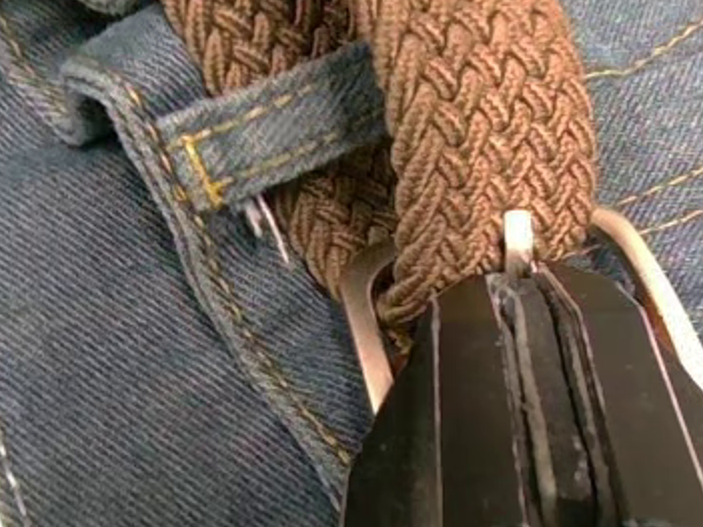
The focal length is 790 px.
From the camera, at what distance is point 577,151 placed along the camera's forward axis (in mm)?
94

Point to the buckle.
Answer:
(509, 247)

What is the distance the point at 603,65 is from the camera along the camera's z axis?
0.128 meters

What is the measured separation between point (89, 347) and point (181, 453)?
20 millimetres

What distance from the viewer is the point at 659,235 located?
0.111 metres

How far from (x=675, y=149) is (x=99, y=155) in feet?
0.289

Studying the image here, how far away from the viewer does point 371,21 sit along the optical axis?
0.092m

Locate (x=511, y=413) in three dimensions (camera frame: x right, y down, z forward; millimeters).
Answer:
(13, 12, 63)

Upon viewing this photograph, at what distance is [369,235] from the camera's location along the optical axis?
10.6 cm

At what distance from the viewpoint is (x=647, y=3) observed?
0.445 ft

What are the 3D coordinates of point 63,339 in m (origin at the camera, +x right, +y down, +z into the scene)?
(-0.038, 0.010, 0.110)

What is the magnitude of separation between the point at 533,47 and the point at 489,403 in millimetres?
48

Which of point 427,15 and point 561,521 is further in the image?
point 427,15

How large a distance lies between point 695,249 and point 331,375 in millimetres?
55

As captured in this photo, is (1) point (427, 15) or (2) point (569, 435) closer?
(2) point (569, 435)

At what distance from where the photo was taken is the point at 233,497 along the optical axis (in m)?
0.097

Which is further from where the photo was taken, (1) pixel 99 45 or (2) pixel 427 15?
(1) pixel 99 45

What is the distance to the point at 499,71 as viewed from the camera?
91mm
